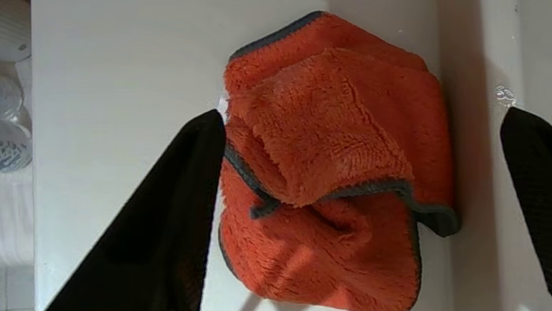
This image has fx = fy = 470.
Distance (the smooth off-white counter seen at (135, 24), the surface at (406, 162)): 16.5 cm
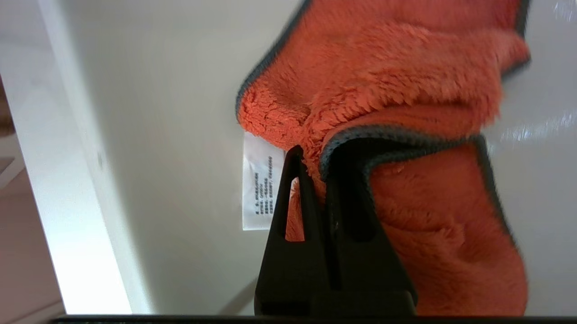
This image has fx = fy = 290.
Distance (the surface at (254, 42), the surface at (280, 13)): 2.3 cm
